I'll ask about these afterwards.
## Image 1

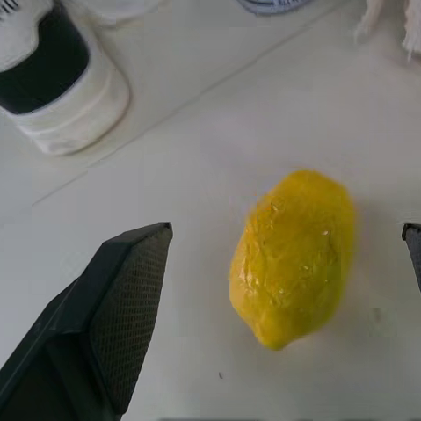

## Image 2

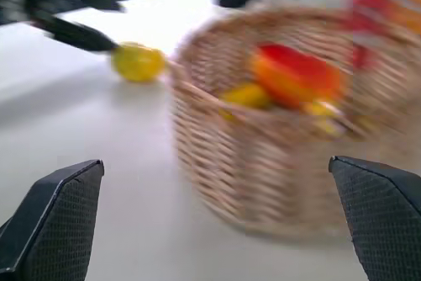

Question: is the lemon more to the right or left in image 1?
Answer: Right

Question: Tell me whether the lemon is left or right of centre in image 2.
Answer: Left

